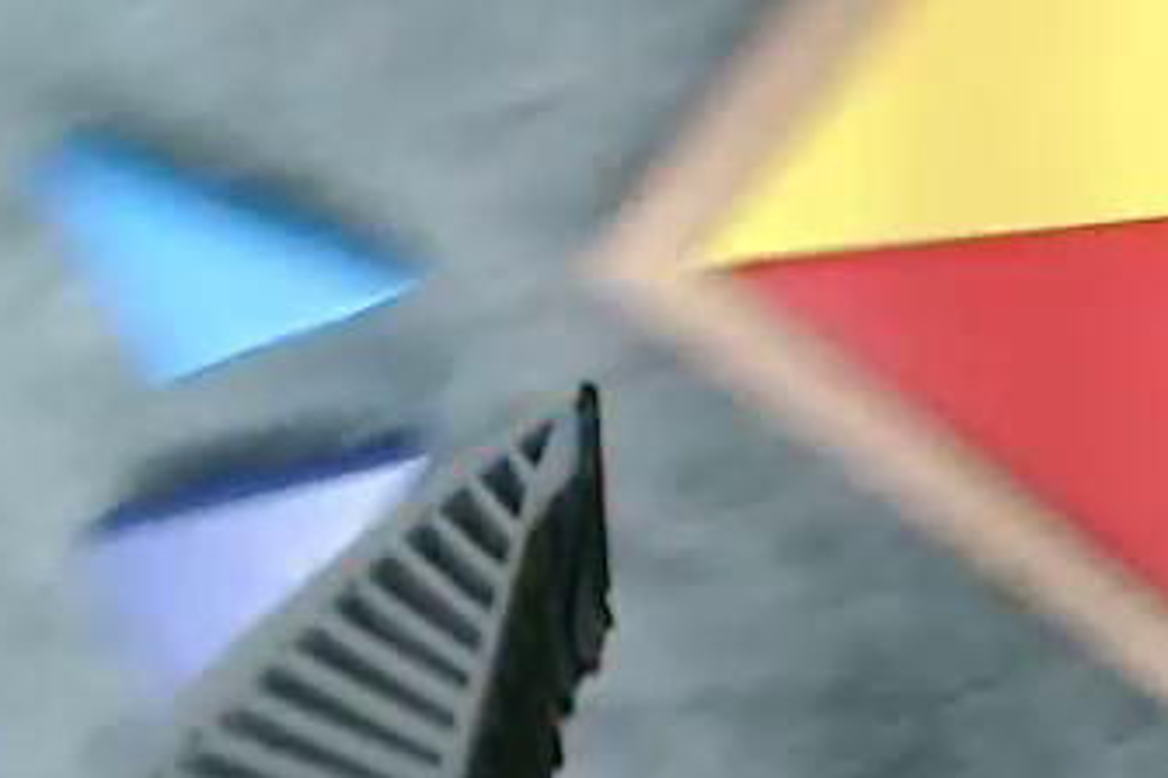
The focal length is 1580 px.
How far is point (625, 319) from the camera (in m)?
0.22
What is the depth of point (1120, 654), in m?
0.22
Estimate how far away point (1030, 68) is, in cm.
19.6
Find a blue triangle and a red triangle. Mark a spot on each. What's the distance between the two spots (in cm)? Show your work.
Blue triangle: at (203, 273), depth ≈ 21.0 cm
Red triangle: at (1086, 361), depth ≈ 20.8 cm
Offset in the image plane ≈ 11.7 cm
Depth offset = 21.0 - 20.8 = 0.2 cm
Total distance = √(offset in the image plane² + depth offset²) = √(11.7² + 0.2²) = 11.7 cm
